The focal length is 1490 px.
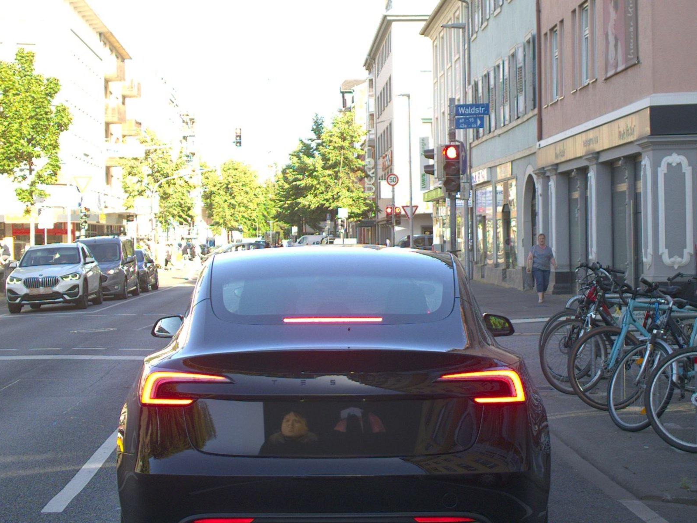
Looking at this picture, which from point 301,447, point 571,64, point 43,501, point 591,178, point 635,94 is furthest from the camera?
point 571,64

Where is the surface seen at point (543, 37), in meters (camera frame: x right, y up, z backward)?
(5.40, 6.18, -41.50)

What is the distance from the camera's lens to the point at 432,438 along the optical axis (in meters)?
5.77

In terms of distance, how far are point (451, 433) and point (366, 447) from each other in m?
0.33

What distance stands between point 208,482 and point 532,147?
38525mm

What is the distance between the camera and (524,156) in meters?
44.8

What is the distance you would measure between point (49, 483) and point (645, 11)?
21.8m

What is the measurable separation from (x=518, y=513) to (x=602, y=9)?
92.9ft

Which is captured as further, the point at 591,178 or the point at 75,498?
the point at 591,178

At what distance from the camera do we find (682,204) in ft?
89.1

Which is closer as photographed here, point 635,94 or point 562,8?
point 635,94

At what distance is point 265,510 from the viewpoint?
18.7 ft

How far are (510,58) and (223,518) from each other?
43.0m

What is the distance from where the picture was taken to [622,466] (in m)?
9.77

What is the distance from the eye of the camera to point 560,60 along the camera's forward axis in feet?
128

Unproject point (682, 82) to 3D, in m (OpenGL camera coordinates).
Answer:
(6.08, 3.23, -27.21)

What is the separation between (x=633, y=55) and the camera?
2987 cm

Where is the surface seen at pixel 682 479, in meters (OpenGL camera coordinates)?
(2.05, -1.33, -9.21)

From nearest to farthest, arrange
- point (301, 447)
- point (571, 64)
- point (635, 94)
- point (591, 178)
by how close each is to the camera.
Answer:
1. point (301, 447)
2. point (635, 94)
3. point (591, 178)
4. point (571, 64)

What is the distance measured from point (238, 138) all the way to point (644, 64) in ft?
123

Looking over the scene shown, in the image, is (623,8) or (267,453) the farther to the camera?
(623,8)

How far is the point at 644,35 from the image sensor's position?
28928 millimetres

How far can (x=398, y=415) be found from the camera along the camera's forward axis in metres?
5.70
